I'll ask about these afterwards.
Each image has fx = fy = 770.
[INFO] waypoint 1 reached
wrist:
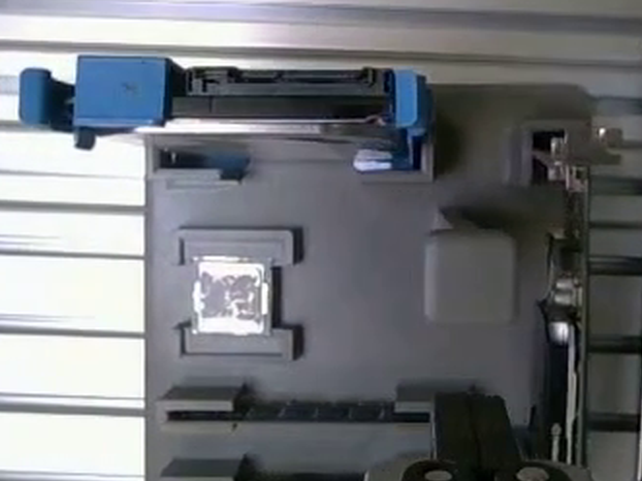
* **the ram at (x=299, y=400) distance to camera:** 383 millimetres
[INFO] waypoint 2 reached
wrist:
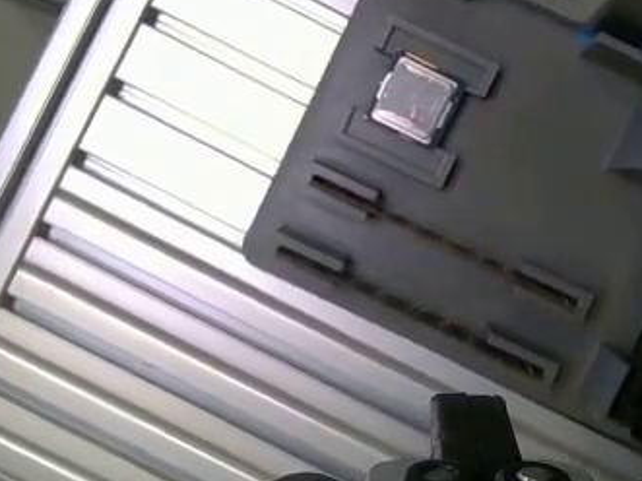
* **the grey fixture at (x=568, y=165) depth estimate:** 357 millimetres
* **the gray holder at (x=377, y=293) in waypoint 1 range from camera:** 374 millimetres
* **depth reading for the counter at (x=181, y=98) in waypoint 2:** 383 millimetres
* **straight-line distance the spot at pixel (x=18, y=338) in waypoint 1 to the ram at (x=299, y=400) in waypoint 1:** 144 millimetres
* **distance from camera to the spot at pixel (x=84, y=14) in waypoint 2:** 383 millimetres
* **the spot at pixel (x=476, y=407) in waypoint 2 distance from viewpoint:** 151 millimetres
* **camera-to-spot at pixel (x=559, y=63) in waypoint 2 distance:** 353 millimetres
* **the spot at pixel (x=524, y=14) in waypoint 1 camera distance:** 362 millimetres
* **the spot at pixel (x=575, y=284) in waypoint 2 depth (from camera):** 358 millimetres
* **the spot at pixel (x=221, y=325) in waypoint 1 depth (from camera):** 373 millimetres
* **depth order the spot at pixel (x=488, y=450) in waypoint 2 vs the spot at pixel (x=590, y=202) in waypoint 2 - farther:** The spot at pixel (x=590, y=202) in waypoint 2
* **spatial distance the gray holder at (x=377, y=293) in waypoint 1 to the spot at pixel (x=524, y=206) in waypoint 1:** 83 millimetres
